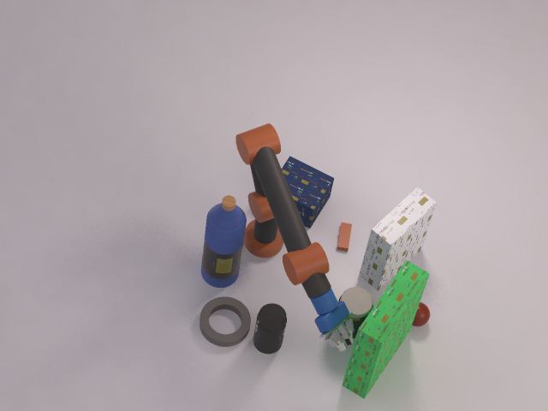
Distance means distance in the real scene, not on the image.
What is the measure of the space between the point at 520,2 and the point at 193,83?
0.899m

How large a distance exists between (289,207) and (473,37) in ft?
3.051

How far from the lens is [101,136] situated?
4105 millimetres

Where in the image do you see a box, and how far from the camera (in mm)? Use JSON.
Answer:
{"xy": [397, 238], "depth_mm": 3783}

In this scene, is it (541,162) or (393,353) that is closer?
(393,353)

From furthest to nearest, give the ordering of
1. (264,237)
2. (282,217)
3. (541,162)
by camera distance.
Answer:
1. (541,162)
2. (264,237)
3. (282,217)

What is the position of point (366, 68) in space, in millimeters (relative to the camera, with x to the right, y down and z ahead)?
(231, -342, 4280)

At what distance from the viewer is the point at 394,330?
3642 millimetres

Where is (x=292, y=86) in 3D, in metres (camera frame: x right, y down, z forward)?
(0.046, -0.294, 4.231)

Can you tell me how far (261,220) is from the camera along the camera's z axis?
3.820 m

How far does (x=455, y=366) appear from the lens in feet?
12.693

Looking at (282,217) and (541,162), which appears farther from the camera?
(541,162)

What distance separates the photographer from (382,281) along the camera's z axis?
12.875 feet

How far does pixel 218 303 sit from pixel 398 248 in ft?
1.396

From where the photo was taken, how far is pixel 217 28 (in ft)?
14.119

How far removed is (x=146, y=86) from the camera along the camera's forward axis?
419.2cm

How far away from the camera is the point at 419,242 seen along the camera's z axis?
3958 mm

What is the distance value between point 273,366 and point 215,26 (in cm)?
95.2
